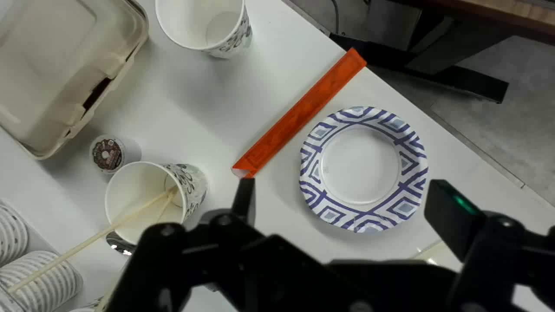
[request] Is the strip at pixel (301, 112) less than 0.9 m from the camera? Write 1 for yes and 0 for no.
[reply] 1
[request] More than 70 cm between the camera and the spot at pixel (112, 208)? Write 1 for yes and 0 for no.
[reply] 0
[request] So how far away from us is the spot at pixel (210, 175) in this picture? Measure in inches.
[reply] 17.3 in
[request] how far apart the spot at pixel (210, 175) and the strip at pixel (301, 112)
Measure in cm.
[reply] 15.3 cm
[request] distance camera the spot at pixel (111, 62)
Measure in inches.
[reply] 15.8 in
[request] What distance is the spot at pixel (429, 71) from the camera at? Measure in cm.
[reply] 97.2 cm
